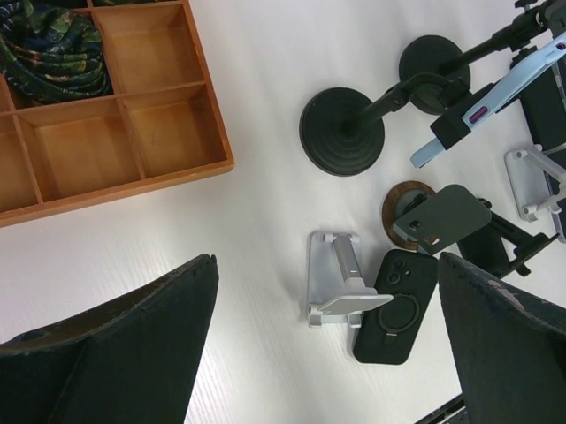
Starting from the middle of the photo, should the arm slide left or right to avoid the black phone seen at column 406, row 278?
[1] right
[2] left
2
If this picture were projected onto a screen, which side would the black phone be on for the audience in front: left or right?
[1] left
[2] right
2
